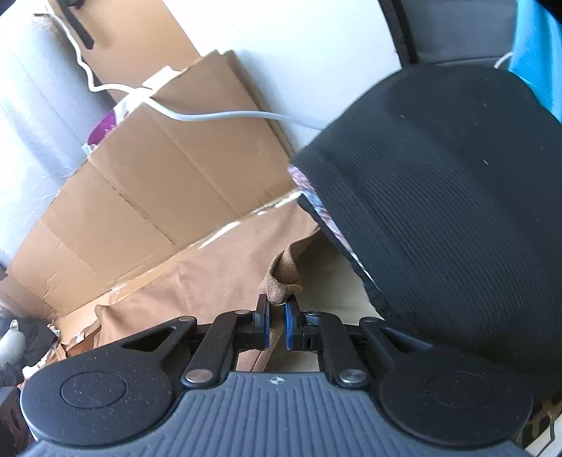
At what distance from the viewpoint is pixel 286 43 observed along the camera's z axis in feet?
0.813

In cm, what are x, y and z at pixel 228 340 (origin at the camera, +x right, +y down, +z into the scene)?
(-1.5, 3.0, 7.4)

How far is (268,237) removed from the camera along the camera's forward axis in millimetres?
309

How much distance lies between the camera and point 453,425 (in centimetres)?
3.4

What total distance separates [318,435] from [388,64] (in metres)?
0.383

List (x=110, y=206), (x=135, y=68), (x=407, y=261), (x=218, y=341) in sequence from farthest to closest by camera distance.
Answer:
(x=135, y=68) → (x=110, y=206) → (x=407, y=261) → (x=218, y=341)

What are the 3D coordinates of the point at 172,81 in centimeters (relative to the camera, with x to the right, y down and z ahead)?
(-11.8, -17.7, 24.1)

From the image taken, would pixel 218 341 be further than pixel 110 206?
No

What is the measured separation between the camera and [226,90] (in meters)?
0.265

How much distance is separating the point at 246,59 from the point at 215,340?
30.0 cm

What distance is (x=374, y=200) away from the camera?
14.3 centimetres

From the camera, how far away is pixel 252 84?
0.900ft

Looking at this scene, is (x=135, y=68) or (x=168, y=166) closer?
(x=168, y=166)

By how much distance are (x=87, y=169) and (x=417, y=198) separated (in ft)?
1.308

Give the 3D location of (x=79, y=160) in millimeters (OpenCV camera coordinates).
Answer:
(-428, -169, 430)

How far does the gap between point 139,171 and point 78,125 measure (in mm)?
354

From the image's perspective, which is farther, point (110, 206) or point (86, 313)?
point (86, 313)

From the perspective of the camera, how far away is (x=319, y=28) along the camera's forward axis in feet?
0.784

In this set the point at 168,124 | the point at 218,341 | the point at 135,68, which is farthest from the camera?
the point at 135,68

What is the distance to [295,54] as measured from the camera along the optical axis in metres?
0.258

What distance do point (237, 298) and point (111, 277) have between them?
351 millimetres

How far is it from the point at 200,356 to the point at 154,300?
12.68 inches

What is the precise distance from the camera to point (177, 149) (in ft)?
0.995
